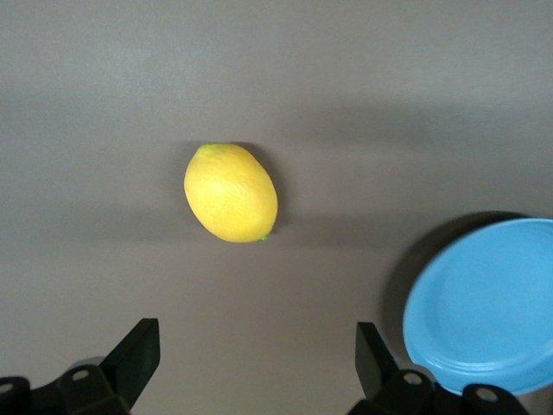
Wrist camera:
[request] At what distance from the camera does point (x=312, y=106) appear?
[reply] 275 millimetres.
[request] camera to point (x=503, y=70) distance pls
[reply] 267 millimetres.
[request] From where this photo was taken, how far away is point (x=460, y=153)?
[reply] 288 millimetres.
